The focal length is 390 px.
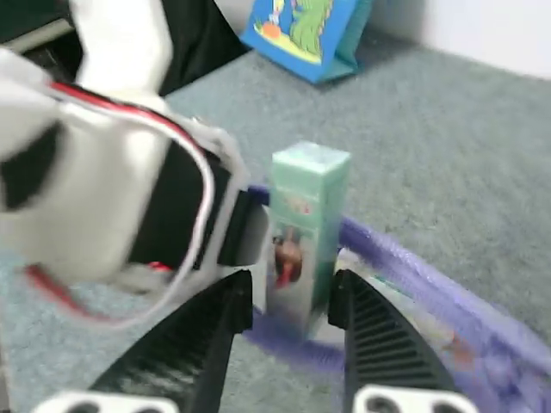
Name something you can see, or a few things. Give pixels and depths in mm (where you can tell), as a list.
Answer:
- blue picture box (306,30): 529 mm
- pale green box (306,232)

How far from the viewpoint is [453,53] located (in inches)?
19.24

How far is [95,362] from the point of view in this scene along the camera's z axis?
300mm

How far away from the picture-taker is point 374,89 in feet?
1.51

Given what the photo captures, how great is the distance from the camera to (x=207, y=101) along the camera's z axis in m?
0.51

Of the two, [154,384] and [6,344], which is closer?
[154,384]

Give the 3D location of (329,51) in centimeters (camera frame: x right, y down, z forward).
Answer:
(5.8, -20.0, 49.9)

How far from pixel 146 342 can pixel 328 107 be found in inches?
15.87

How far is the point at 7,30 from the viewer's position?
1156mm

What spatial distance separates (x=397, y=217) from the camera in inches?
13.17

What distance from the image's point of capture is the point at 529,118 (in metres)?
0.38

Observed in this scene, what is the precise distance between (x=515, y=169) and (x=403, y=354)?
0.32 meters

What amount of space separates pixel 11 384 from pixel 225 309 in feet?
0.98

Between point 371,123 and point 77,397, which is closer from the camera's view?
point 77,397

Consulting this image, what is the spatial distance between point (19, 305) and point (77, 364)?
0.10m

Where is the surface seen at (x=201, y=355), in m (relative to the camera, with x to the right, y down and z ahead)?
(-0.018, 0.033, 0.087)

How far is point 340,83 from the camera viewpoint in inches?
19.13

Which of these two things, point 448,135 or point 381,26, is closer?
point 448,135
